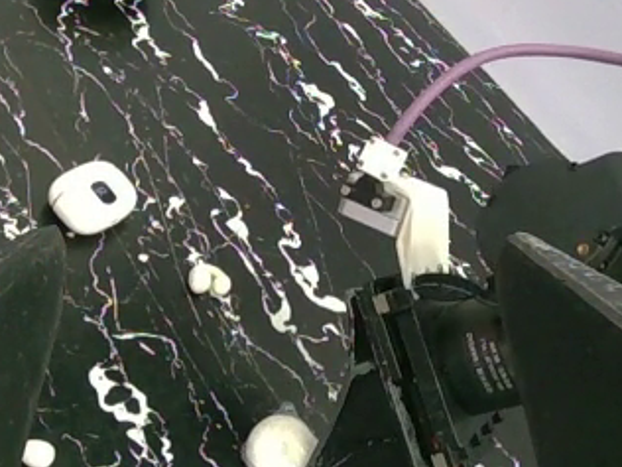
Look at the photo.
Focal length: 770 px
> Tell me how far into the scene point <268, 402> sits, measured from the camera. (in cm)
48.6 cm
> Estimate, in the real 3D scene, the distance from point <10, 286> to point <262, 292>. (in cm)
41.3 cm
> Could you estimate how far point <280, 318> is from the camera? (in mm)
528 mm
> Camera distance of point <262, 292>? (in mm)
533 mm
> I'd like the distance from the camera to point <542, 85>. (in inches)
34.9 in
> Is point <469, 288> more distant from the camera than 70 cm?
nope
